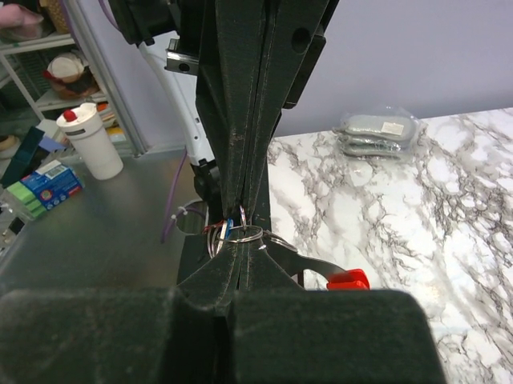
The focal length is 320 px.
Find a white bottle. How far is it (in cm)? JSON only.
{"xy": [78, 123], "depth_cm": 66.1}
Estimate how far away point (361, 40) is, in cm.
68.5
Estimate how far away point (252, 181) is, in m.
0.140
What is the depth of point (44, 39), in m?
1.902
